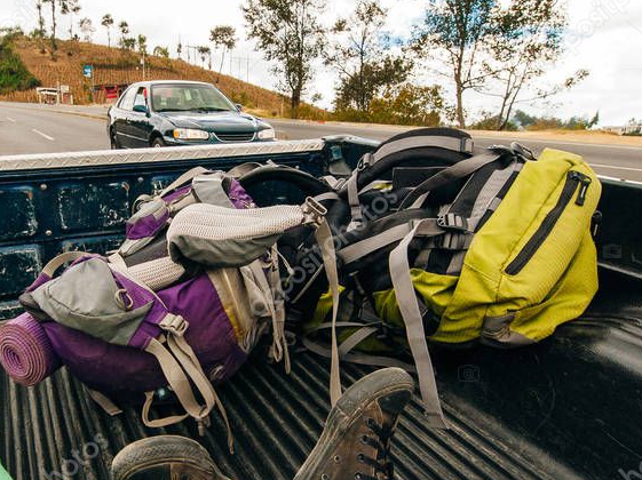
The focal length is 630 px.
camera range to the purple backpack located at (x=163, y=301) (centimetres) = 96.2
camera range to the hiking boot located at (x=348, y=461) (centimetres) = 79.9
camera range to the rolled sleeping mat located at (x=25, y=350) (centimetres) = 93.5
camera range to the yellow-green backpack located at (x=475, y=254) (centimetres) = 95.2
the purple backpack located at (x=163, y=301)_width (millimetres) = 315
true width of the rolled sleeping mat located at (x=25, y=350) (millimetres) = 100
